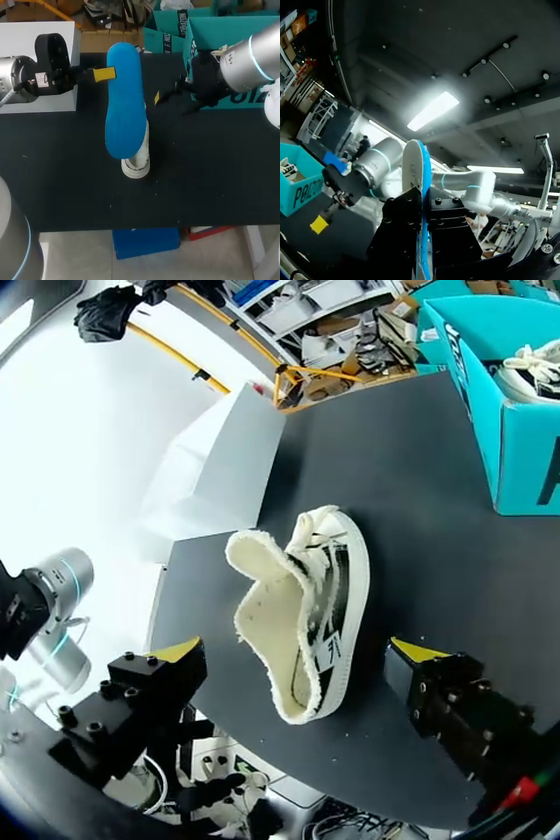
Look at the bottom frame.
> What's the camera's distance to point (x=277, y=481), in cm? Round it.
46 cm
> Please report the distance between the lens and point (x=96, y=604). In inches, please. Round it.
46 in
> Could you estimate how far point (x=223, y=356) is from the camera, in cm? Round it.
152 cm
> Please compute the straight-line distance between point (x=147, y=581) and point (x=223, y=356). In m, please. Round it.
1.88 m
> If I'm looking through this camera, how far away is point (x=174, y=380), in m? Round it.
1.34 m
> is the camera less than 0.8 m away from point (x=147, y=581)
no
